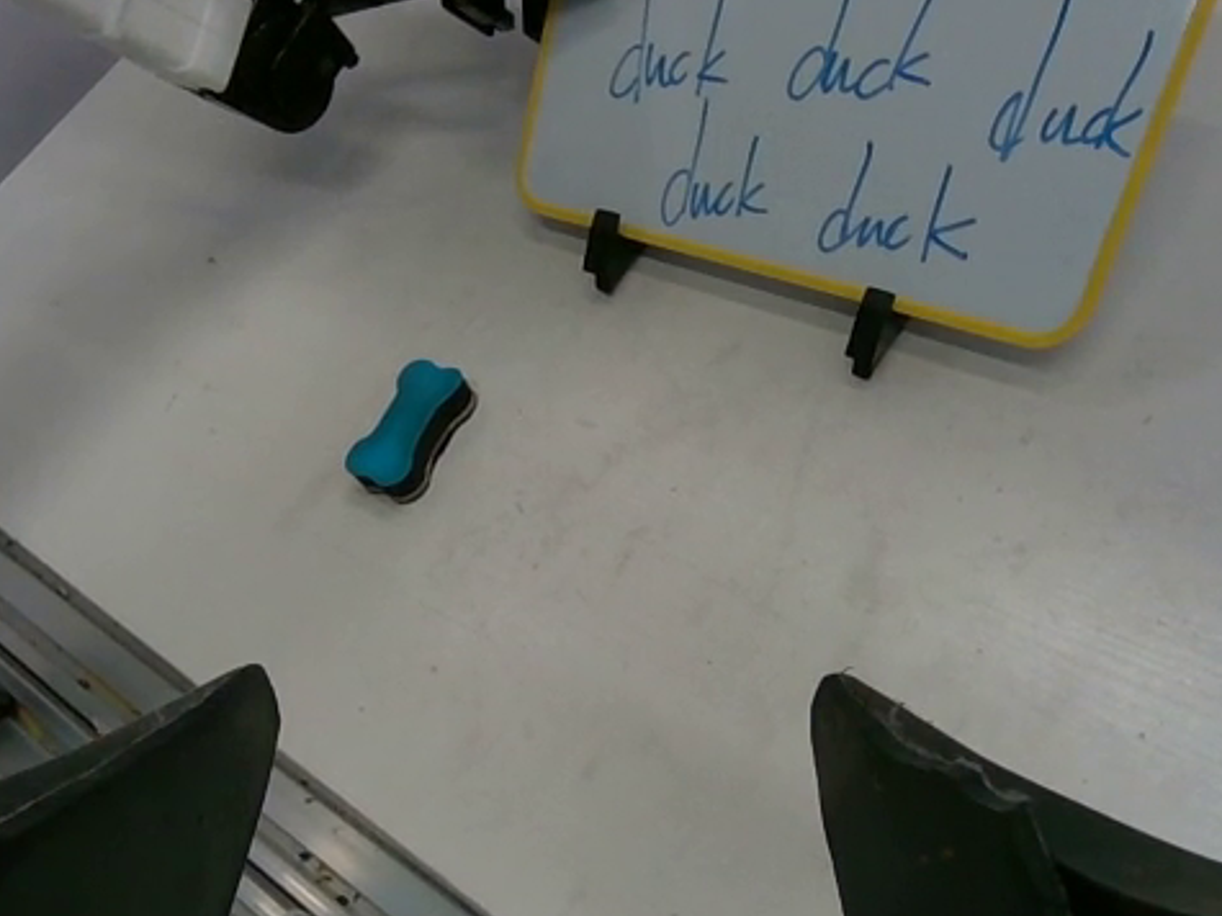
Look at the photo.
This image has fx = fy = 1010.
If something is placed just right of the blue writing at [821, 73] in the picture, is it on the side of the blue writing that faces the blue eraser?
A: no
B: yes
A
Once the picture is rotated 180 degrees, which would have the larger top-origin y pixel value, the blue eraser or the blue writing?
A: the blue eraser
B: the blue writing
B
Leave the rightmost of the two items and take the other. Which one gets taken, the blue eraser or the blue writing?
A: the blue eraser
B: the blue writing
A
